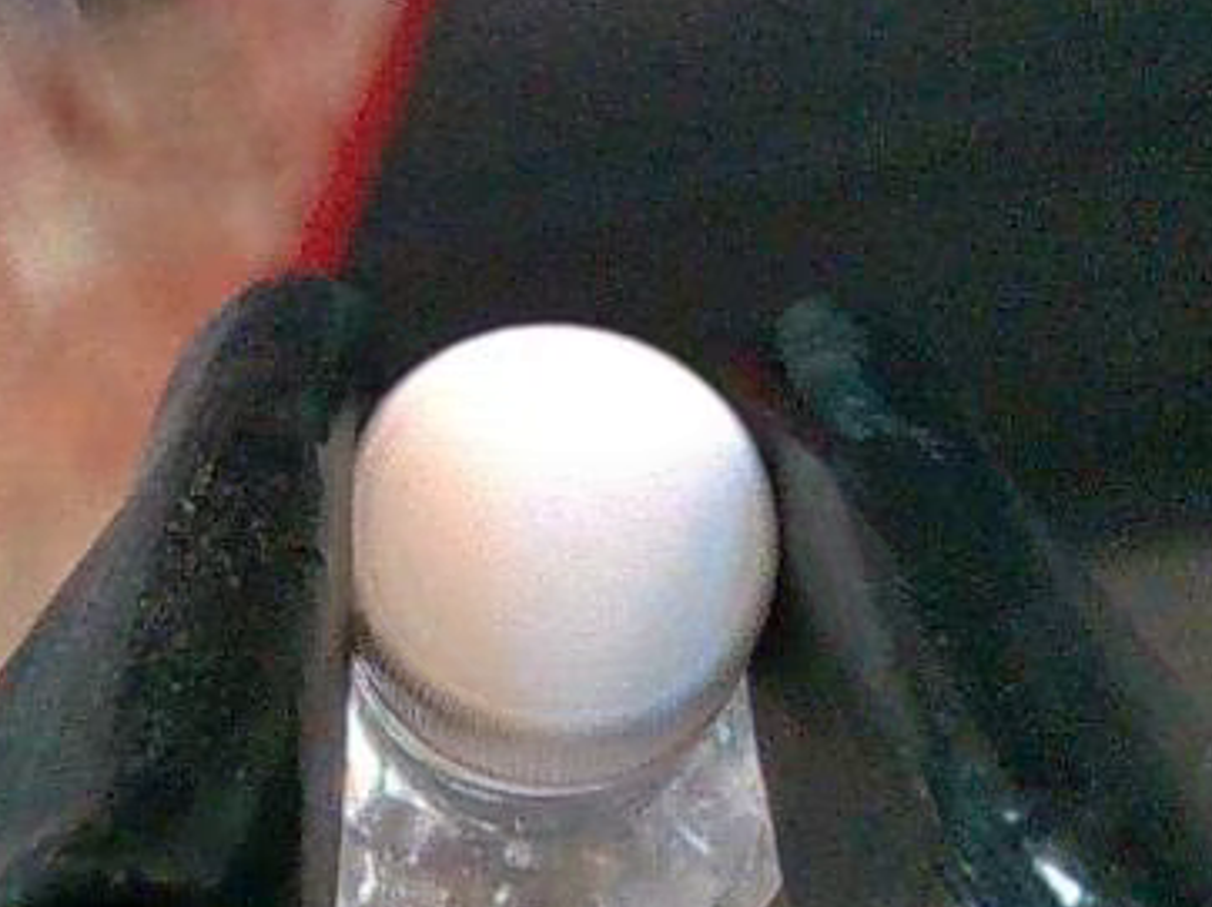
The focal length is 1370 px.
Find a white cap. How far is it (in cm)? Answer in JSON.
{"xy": [564, 523], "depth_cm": 8.3}
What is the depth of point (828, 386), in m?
0.086
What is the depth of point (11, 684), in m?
0.065
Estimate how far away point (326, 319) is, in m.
0.089
